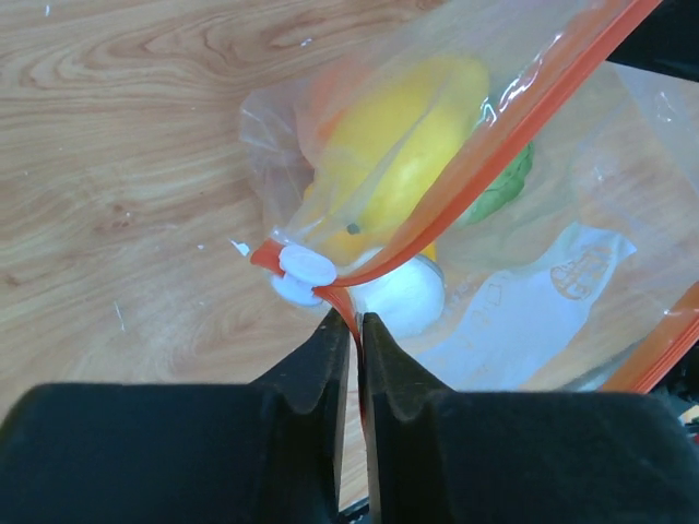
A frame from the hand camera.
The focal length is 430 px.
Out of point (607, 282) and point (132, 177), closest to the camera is point (132, 177).
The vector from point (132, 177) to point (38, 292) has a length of 9.5 cm.
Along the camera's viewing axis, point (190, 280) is 29.8 cm out.
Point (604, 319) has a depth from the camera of 40.9 cm.
